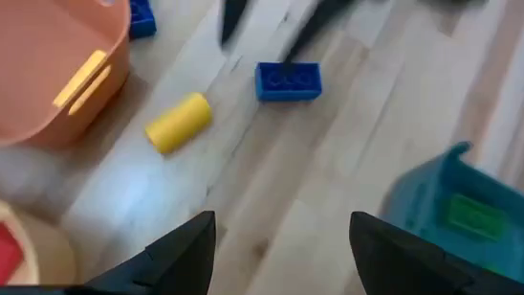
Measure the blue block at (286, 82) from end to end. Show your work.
True span ~ 6.8 cm
Edge pixels: (255, 82), (321, 82)
Span in the image = 321 - 255 = 66 px
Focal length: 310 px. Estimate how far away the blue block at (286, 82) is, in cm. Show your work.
Distance = focal length * true span / span in the image = 310 * 6.8 / 66 = 31.9 cm
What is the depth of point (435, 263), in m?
0.07
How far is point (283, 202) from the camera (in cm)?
30.9
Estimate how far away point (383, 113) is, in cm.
35.1
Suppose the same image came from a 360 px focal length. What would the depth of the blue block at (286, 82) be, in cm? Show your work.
Distance = focal length * true span / span in the image = 360 * 6.8 / 66 = 37.1 cm
